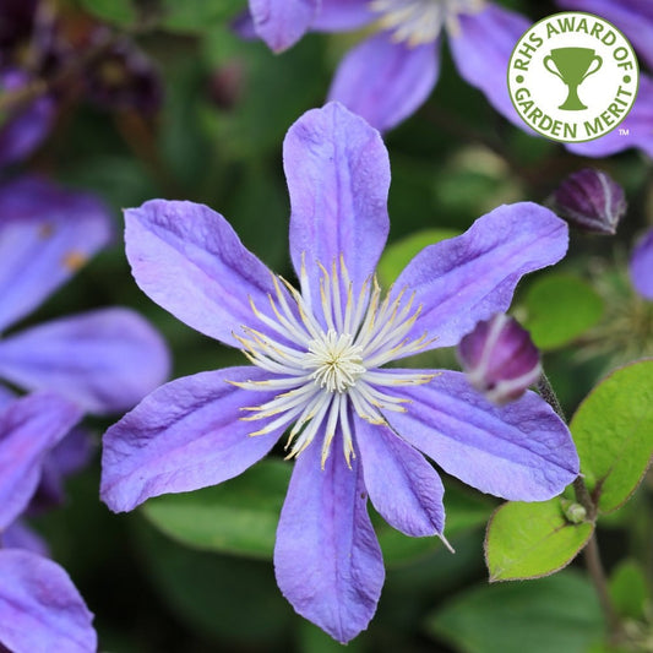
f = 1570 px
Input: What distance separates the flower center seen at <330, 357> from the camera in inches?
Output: 10.9
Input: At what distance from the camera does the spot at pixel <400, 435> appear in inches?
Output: 10.9
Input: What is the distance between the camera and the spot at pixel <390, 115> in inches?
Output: 13.0
